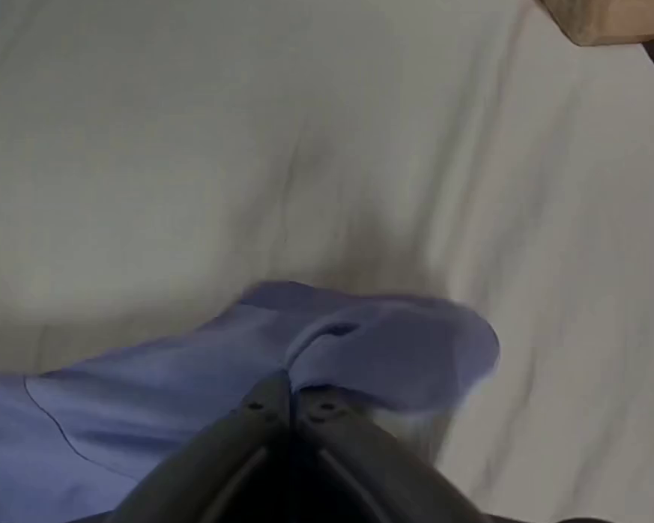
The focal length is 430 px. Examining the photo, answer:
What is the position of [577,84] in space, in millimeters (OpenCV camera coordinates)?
(176, -115, 245)

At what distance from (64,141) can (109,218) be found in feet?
0.405

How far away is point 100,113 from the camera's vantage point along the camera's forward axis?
1.110 ft

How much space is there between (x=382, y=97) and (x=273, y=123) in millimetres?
78

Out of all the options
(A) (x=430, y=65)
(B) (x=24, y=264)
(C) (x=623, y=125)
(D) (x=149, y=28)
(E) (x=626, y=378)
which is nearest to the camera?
(E) (x=626, y=378)

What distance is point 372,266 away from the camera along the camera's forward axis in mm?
240

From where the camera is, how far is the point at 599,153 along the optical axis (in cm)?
22.8

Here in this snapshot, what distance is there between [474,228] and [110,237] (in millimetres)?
251

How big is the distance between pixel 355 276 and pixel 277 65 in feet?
0.589

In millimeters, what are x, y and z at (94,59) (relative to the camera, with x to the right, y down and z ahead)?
(-247, -211, 373)

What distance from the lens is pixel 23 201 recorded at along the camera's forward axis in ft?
1.084

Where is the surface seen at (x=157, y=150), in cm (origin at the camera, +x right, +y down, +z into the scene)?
(-13.1, -8.5, 30.5)

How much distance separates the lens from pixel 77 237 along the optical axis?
0.298 metres

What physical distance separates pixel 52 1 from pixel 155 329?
57.0cm

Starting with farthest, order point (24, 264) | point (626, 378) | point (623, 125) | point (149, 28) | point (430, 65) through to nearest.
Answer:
point (149, 28) → point (24, 264) → point (430, 65) → point (623, 125) → point (626, 378)

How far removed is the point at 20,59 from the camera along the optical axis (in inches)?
16.93

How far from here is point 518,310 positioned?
0.215 m

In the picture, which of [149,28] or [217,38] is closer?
[217,38]

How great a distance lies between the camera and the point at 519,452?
0.194 m

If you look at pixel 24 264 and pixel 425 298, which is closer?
pixel 425 298

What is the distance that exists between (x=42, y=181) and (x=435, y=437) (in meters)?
0.378

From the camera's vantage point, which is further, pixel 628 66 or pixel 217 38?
pixel 217 38

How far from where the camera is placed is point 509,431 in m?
0.198
